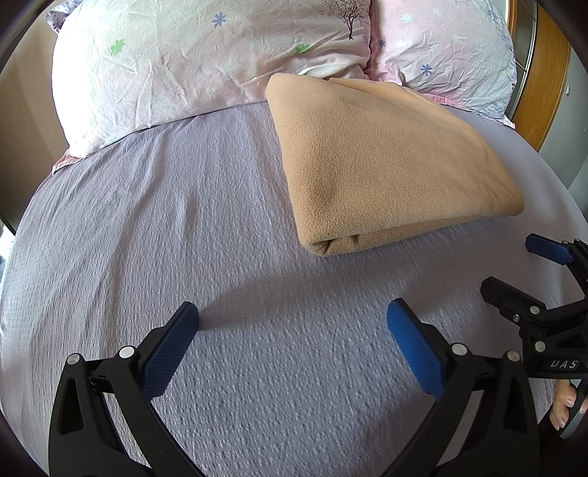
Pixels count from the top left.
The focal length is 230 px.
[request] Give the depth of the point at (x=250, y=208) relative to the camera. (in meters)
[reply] Maybe 0.152 meters.
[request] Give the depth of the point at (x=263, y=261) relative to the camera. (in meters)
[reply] Maybe 0.129 meters.
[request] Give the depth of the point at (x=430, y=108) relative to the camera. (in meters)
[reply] Maybe 0.178 meters.
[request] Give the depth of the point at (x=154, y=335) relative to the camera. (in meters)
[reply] Maybe 0.075 meters.
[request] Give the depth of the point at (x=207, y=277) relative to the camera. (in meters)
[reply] Maybe 0.123 meters.
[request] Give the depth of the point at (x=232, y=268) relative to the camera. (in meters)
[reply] Maybe 0.126 meters.
